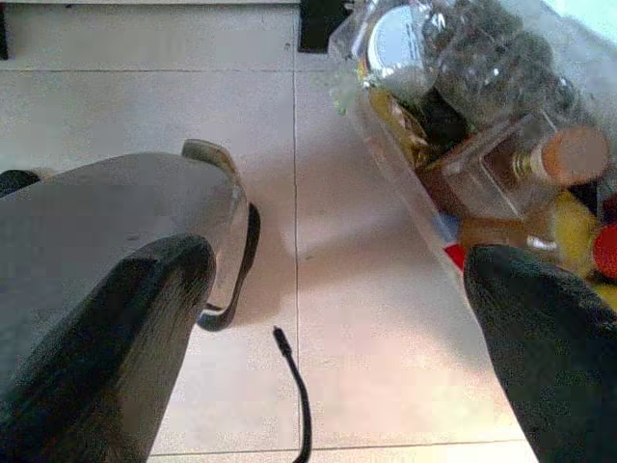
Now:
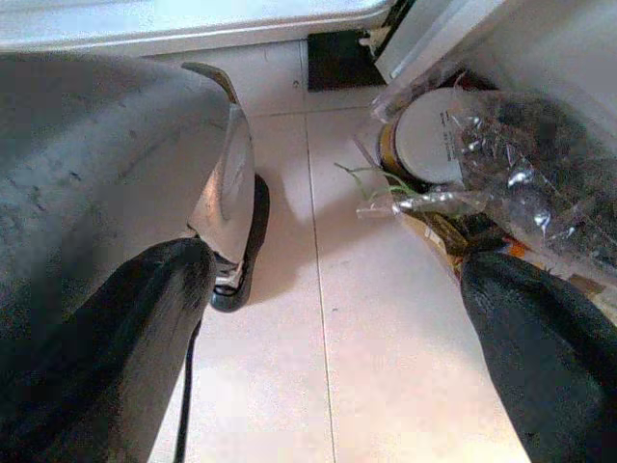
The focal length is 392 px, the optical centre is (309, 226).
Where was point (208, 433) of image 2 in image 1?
hidden
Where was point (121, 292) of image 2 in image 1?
on the gripper
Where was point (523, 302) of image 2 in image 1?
on the gripper
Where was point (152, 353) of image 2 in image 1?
on the gripper
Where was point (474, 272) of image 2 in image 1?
on the gripper
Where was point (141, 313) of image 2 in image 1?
on the gripper
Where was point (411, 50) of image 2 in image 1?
out of view
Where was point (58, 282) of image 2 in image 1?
on the gripper
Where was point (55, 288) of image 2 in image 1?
on the gripper
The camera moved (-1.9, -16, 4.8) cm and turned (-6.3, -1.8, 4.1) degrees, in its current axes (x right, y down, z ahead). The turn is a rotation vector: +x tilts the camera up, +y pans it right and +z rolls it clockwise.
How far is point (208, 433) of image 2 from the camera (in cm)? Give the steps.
Same point in image 1: hidden, so can't triangulate
Depth by eye ≈ 56.2 cm
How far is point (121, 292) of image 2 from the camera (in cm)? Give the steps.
Same point in image 1: it moves with the camera, so can't triangulate
Depth by eye ≈ 7.0 cm
